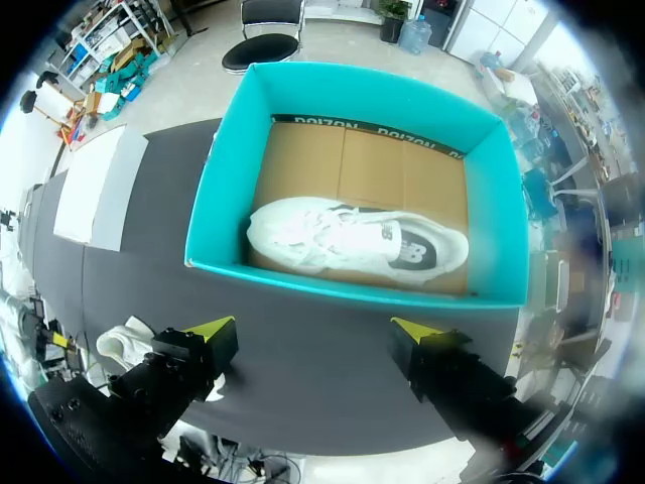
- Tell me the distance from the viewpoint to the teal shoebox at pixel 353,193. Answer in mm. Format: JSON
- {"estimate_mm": 340}
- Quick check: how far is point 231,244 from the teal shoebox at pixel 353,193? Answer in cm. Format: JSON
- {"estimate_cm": 20.7}
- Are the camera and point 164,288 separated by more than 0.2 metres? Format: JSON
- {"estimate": true}
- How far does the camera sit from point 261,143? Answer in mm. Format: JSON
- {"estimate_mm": 329}
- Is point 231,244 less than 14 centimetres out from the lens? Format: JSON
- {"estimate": false}
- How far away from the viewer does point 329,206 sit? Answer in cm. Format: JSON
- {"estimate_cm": 27.4}
